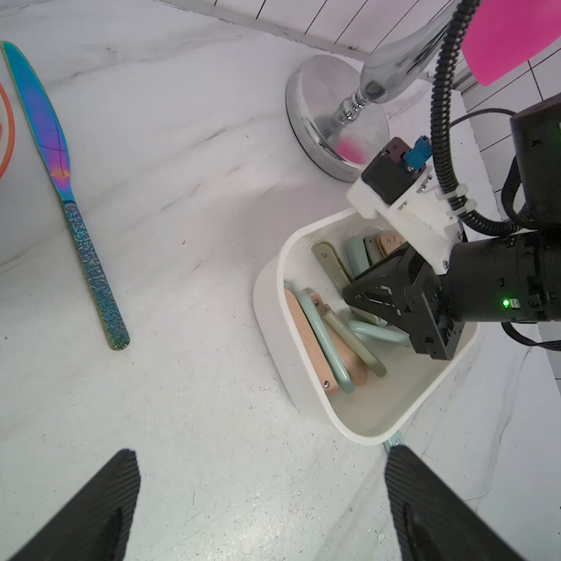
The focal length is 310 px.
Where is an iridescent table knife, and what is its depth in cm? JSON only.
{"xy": [33, 98], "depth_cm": 22.7}
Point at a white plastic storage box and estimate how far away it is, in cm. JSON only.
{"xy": [413, 382], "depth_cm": 28.7}
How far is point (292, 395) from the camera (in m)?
0.261
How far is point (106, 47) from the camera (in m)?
0.266
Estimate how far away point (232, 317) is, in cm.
26.8
